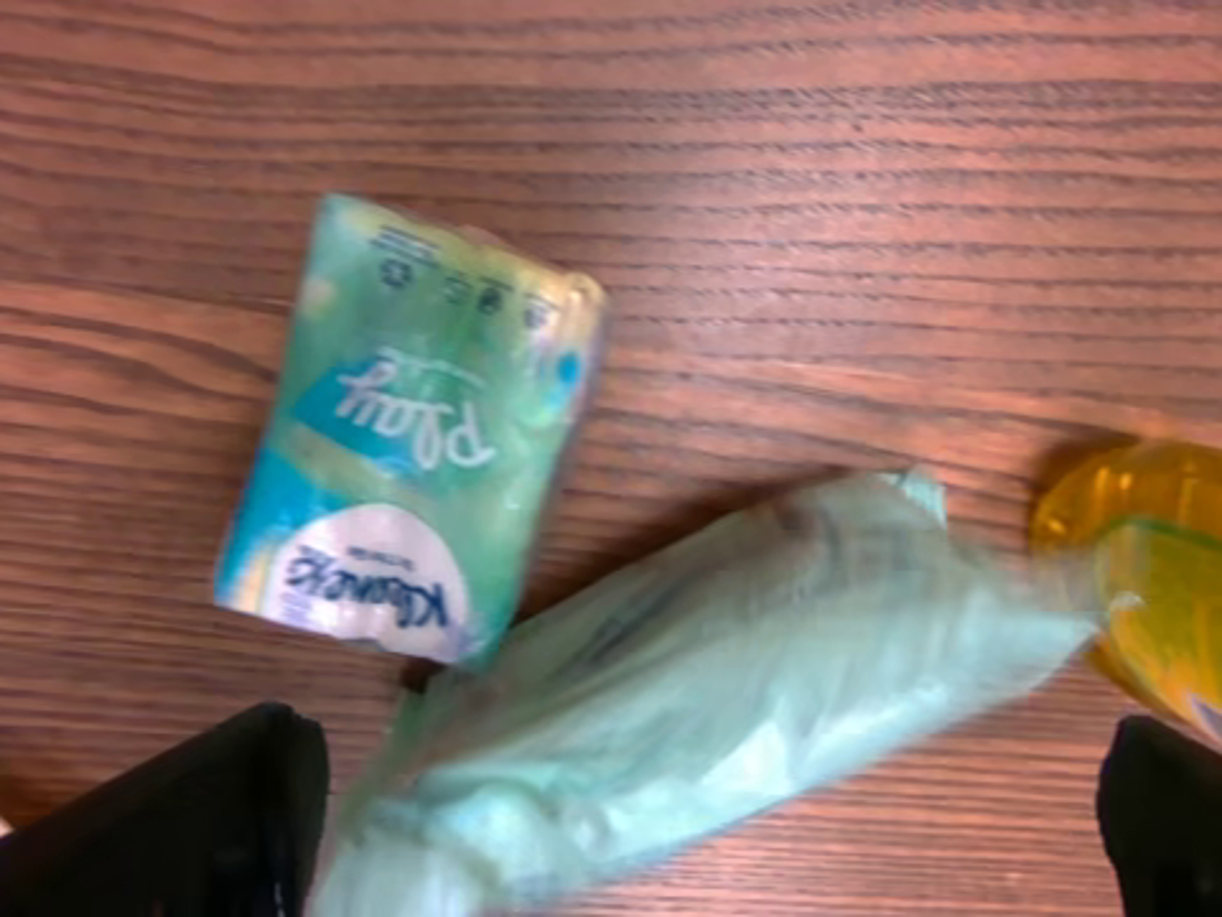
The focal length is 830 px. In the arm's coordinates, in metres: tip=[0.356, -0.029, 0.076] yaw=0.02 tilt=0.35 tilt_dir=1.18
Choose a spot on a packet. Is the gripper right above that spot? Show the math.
Packet: pixel (444, 332)
Going straight down, the gripper lands at: (647, 574)
Offset right in the picture: about -0.036 m
Offset up in the picture: about 0.049 m
Picture right, in the arm's axes = (cos(yaw), sin(yaw)) = (cos(0.02), sin(0.02)) = (1.000, 0.020)
Picture up, in the arm's axes = (-sin(yaw), cos(yaw)) = (-0.020, 1.000)
Move = offset right * picture right + offset up * picture up = -0.036 * (1.000, 0.020) + 0.049 * (-0.020, 1.000) = (-0.037, 0.048) m
New position = tip + move = (0.356, -0.029) + (-0.037, 0.048) = (0.319, 0.019) m
Distance to move = sqrt((-0.037)^2 + 0.048^2) = 0.061 m
Lined up (within 0.02 m)? 0.061 >= 0.02, so no
